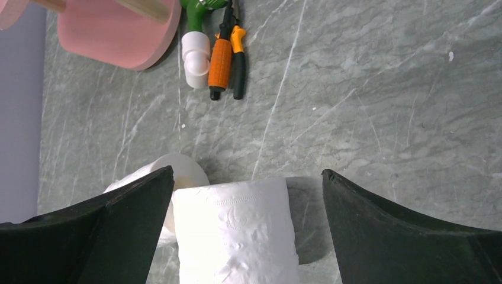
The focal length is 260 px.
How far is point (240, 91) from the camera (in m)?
0.329
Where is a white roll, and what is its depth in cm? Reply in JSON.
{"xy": [232, 216], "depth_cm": 21.1}
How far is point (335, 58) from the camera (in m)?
0.278
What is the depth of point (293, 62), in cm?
30.3
